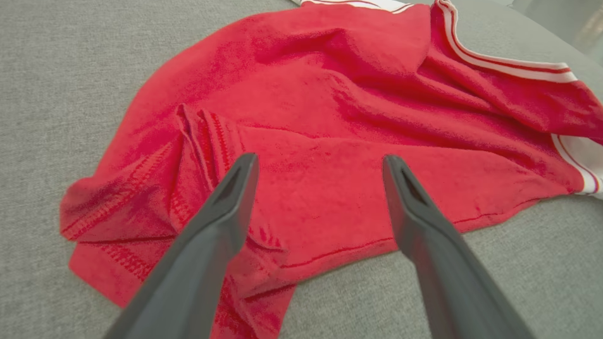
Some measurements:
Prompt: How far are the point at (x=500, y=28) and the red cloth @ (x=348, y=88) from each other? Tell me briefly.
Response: Roughly 358 millimetres in a straight line.

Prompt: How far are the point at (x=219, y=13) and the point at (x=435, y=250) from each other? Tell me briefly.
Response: Roughly 278 millimetres in a straight line.

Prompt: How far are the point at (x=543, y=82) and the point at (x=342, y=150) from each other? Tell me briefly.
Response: Roughly 179 millimetres in a straight line.

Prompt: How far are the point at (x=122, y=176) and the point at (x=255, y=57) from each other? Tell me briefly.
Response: Roughly 130 millimetres in a straight line.

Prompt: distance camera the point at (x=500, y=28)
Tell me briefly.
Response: Estimated at 417 millimetres.

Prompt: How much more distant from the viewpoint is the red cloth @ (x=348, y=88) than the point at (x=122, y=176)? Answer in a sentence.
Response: The red cloth @ (x=348, y=88) is farther by 89 millimetres.

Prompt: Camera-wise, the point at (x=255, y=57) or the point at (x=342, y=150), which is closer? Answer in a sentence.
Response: The point at (x=342, y=150) is closer.

